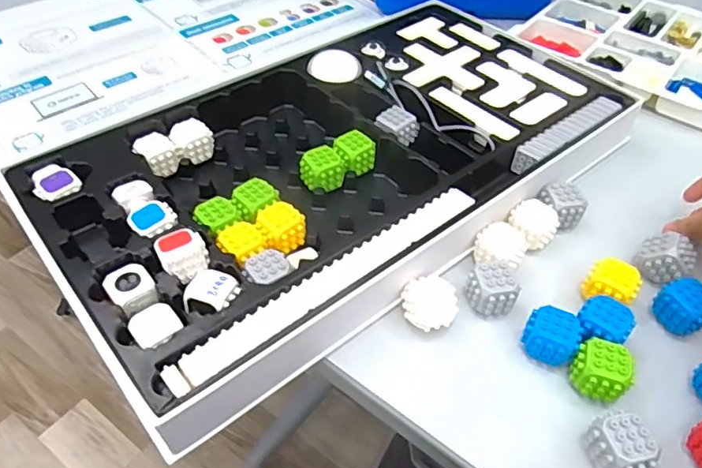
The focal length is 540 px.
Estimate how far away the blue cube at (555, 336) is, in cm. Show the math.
Opposite edges: (525, 324), (578, 347)
True size ≈ 4.3 cm
Apparent size = √((578 - 525)² + (347 - 324)²) = 58 px
Distance from the camera = focal length × true size / apparent size = 540 × 4.3 / 58 = 40.0 cm
